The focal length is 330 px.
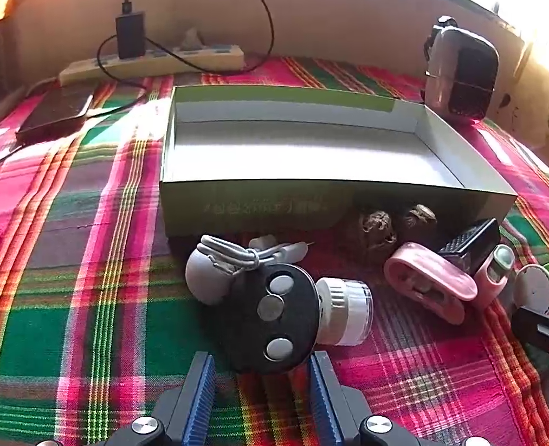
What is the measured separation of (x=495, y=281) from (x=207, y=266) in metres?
0.152

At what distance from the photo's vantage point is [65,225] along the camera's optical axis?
17.3cm

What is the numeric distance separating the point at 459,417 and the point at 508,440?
1.28 inches

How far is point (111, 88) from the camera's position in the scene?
1.218 feet

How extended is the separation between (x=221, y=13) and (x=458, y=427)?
59.2cm

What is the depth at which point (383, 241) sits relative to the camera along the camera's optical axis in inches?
6.26

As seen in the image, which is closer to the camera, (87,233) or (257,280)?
(257,280)

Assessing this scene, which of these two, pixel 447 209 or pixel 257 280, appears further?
pixel 447 209

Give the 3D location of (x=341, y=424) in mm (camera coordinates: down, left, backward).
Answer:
(50, -18, -72)

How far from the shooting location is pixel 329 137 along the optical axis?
0.924 feet

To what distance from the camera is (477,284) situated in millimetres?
153

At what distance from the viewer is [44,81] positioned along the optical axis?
0.385 metres

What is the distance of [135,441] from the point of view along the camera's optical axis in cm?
6.1

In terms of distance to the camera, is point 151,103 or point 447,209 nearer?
point 447,209

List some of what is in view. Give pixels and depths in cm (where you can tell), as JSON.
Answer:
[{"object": "white jar", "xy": [344, 309], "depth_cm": 12.0}, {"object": "dark phone", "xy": [54, 114], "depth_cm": 26.9}, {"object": "empty green-sided box", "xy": [314, 204], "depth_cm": 17.8}, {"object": "coiled cable", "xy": [232, 252]}]

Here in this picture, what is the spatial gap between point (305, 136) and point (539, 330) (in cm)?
22.3

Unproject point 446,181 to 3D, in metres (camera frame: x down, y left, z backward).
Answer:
(-0.040, -0.146, -0.259)

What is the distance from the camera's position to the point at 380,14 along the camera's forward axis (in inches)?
20.13
